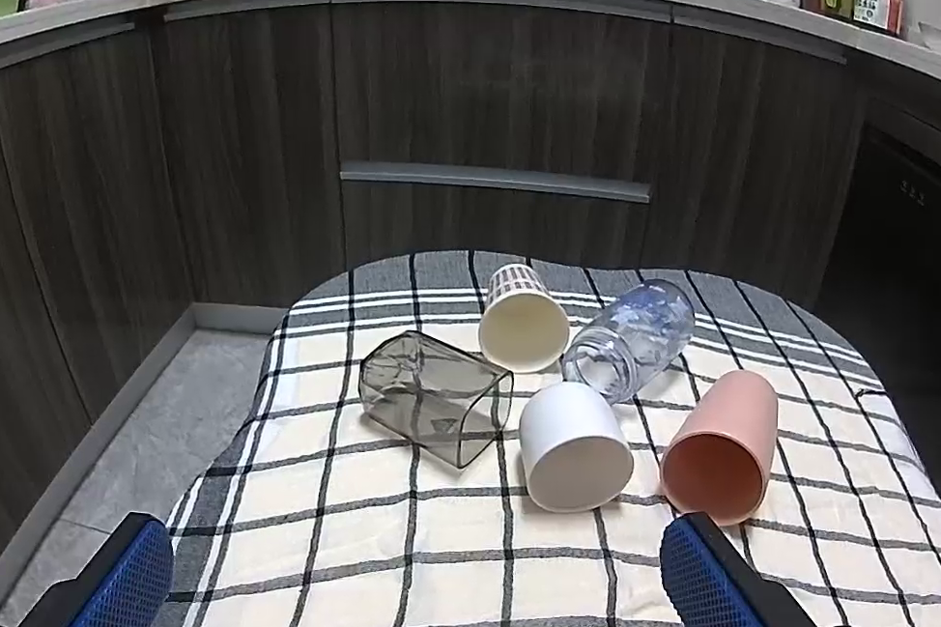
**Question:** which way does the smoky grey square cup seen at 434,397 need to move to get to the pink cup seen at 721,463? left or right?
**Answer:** right

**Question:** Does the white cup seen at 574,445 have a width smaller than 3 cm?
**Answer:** nope

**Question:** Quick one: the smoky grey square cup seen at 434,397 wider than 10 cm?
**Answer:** nope

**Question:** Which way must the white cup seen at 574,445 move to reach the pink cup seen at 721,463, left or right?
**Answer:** right

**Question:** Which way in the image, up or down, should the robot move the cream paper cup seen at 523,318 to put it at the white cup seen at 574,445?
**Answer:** down

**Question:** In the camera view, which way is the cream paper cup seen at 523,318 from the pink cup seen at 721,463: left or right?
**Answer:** left

